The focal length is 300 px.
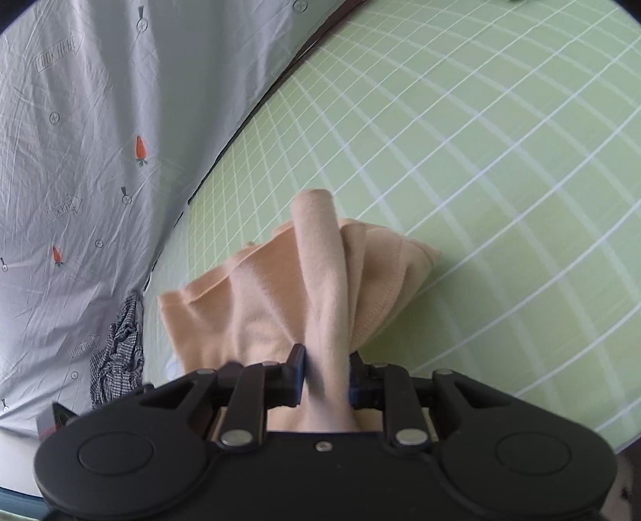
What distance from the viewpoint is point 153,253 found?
28.29 inches

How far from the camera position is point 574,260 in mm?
129

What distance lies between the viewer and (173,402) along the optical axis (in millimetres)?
72

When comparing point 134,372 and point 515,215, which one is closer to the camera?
point 515,215

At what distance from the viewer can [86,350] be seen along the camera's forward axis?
74.8cm

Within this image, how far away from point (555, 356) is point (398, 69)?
31.6cm

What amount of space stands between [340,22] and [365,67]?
0.233 meters

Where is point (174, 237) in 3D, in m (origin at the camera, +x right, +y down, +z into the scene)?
(-0.383, -0.099, 0.670)

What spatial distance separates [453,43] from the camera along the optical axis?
223 mm

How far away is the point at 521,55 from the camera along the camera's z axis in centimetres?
16.6

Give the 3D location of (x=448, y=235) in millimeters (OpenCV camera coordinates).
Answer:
(84, -29, 194)

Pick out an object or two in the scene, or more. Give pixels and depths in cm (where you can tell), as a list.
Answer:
- crumpled checked garment [120, 352]: 65.9 cm
- grey carrot-print cloth [80, 160]
- beige garment [281, 288]
- green grid-patterned sheet [480, 160]: 18.6 cm

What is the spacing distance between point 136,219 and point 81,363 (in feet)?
1.903

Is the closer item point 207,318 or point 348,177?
point 207,318

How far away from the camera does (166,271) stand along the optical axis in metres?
0.645

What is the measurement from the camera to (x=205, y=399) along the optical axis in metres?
0.072

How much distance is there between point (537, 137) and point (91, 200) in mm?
827

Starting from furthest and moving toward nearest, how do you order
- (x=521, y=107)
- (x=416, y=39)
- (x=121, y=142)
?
(x=121, y=142)
(x=416, y=39)
(x=521, y=107)
